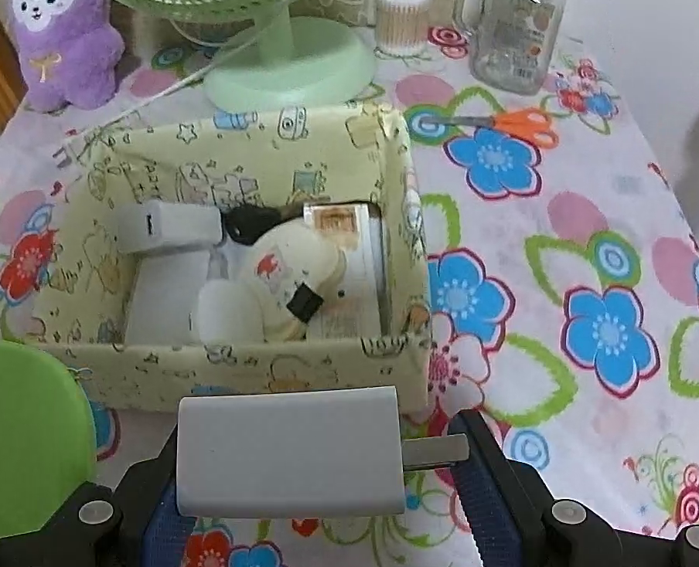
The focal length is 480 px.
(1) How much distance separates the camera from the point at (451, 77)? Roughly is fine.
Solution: 44 cm from the camera.
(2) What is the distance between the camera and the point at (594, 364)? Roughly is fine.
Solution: It's 28 cm away.
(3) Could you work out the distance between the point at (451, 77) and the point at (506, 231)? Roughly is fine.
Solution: About 20 cm.
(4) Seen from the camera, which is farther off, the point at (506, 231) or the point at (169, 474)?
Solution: My answer is the point at (506, 231).
